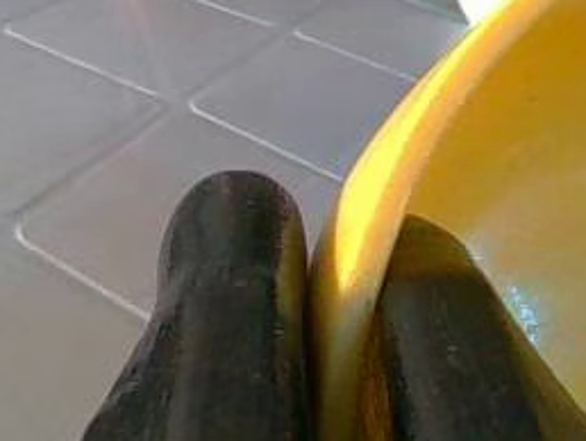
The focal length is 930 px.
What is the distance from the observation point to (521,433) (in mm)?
63

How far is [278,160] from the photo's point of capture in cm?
34.6

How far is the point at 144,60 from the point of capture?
1.336 feet

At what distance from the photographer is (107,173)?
0.32 metres

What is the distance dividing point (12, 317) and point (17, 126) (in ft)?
0.37

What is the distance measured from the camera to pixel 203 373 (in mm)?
64

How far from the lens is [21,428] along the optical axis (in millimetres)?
212

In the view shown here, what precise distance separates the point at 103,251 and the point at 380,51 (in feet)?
0.74

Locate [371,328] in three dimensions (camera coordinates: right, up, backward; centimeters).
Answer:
(0.6, -0.9, -7.4)

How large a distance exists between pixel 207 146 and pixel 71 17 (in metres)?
0.14

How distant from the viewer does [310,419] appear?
7.2 cm

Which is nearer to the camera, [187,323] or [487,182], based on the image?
[187,323]

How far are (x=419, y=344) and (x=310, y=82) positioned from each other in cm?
35.0

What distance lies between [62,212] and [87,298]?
4.6cm

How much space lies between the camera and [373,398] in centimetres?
7.1

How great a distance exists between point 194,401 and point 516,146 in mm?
75

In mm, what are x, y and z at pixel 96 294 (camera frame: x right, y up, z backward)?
(-56, -21, -260)

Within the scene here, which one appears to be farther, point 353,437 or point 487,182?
point 487,182

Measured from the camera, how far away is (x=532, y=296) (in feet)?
0.42

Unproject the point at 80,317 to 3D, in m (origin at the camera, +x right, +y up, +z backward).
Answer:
(-0.059, -0.026, -0.251)
